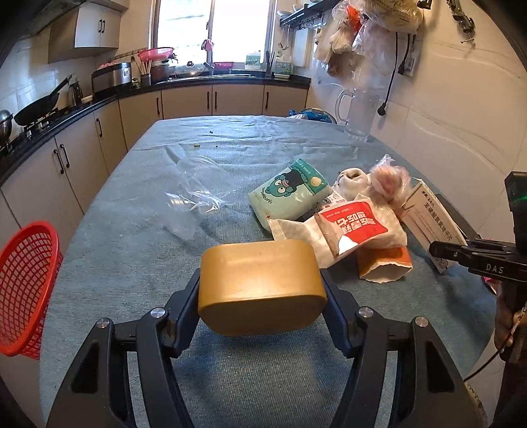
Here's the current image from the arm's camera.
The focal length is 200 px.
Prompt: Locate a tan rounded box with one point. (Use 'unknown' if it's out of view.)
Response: 260,283

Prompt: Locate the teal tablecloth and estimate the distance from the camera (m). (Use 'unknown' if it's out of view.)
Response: 132,250, 0.167 meters

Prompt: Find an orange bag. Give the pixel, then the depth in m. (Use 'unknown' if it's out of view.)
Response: 385,263, 0.153 meters

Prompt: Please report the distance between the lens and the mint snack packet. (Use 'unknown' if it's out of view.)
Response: About 0.195 meters.

